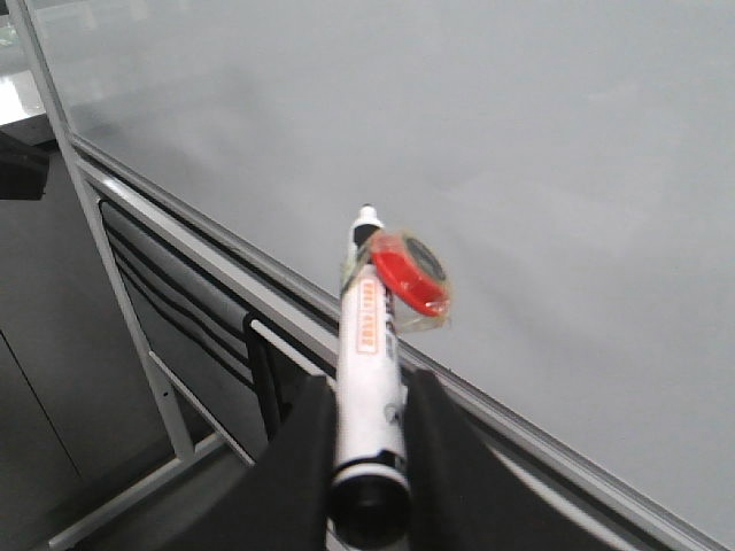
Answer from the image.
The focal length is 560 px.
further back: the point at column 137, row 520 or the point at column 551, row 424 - The point at column 137, row 520
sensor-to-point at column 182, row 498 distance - 1221 mm
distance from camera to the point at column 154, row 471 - 1210 mm
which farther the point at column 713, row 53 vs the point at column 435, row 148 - The point at column 435, row 148
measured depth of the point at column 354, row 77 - 304 mm
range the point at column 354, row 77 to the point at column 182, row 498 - 1170 mm
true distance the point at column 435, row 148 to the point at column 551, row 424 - 161 mm
